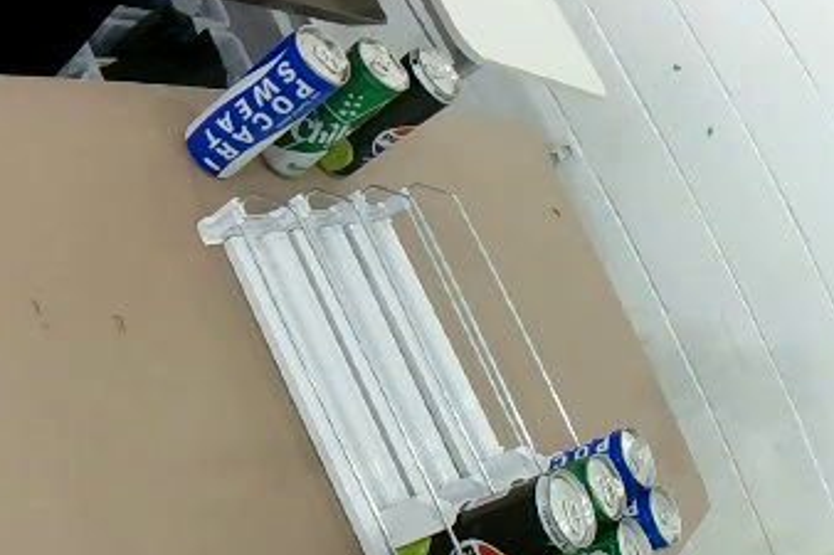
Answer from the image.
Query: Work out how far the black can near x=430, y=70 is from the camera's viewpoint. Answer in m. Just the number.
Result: 0.711
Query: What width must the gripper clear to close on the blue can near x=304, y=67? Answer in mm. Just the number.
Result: 49
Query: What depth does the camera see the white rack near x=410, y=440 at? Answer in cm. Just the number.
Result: 70.1
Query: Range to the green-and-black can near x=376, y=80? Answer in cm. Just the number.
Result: 65.0
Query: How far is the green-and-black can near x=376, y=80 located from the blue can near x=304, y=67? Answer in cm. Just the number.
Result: 7.2
